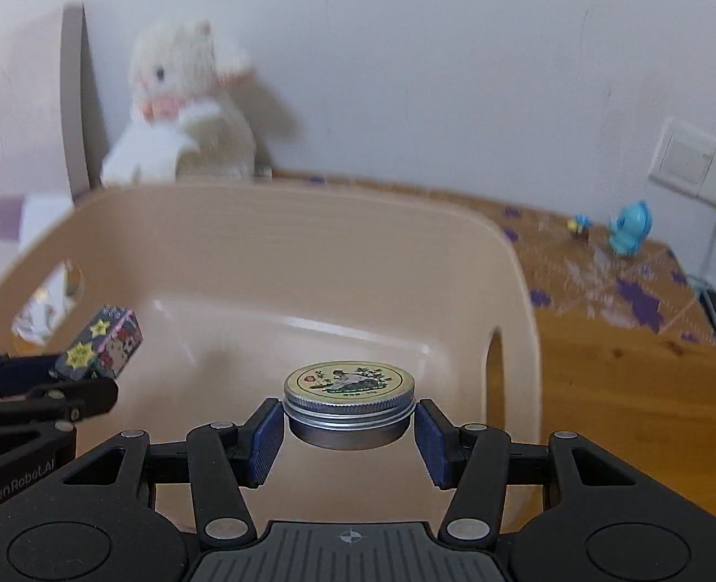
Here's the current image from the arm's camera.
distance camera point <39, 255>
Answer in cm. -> Maybe 21.8 centimeters.
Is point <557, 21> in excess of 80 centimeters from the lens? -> No
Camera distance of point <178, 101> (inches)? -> 14.8 inches from the camera.
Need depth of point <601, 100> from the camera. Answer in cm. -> 38.3 centimeters or so.
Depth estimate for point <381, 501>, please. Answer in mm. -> Around 223 millimeters.
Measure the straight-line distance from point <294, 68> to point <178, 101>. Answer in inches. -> That's roughly 5.8 inches.
